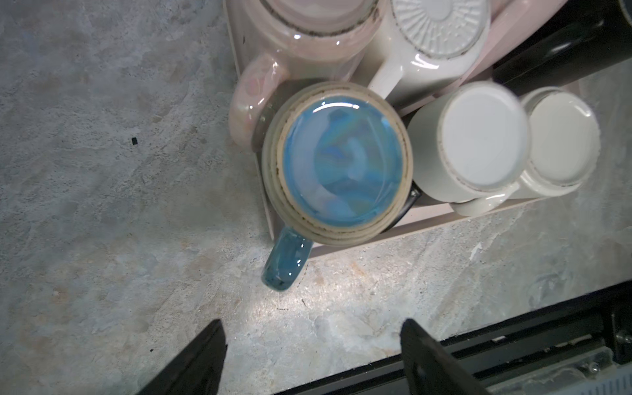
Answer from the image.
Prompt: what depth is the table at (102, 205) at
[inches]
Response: 8.1 inches

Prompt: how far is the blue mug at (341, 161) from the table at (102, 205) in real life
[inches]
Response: 9.1 inches

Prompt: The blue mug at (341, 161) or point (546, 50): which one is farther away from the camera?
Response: point (546, 50)

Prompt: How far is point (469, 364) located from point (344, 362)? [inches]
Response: 5.8 inches

